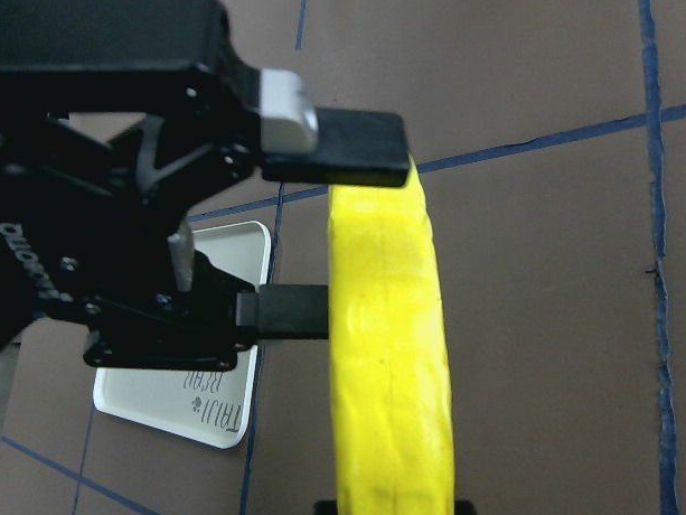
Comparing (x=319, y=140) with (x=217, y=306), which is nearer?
(x=319, y=140)

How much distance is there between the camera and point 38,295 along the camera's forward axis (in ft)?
0.57

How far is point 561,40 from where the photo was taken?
0.43m

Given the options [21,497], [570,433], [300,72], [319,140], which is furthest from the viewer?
[21,497]

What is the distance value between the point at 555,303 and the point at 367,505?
301mm

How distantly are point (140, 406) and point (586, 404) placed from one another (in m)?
0.60

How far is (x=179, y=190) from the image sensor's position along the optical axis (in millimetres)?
147

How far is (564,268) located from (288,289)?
0.25m

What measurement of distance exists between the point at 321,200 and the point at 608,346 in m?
0.33

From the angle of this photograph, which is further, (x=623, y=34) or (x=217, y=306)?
(x=623, y=34)

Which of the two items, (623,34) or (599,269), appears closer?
(599,269)

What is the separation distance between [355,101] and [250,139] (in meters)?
0.47

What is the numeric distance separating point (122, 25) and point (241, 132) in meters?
0.04

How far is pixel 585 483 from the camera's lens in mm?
346

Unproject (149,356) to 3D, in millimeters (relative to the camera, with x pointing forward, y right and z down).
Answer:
(212, -79, 40)

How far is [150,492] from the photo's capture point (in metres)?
0.68

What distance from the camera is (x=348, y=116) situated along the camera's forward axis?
0.15 meters

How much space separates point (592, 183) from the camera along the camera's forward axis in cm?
38.5

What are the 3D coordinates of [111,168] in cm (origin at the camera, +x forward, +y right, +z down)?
(14.8, -6.6, -2.5)

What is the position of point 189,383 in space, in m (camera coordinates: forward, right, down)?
(0.668, -0.197, 0.162)

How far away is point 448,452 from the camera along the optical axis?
0.13 metres

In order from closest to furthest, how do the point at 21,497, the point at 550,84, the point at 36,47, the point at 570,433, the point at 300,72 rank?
the point at 36,47 < the point at 570,433 < the point at 550,84 < the point at 300,72 < the point at 21,497

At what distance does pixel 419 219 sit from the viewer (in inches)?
6.18
